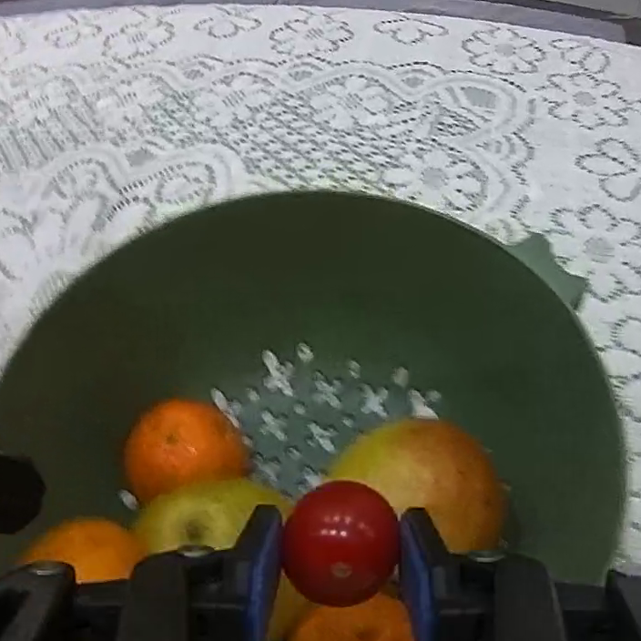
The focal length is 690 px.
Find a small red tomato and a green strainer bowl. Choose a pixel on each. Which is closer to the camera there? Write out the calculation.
Small red tomato: at (341, 544), depth ≈ 13.7 cm
Green strainer bowl: at (317, 278), depth ≈ 26.9 cm
Compare the depths: 13.7 < 26.9
Answer: small red tomato
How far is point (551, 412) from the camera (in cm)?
21.9
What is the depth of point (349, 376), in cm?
29.3
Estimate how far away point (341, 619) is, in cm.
18.7
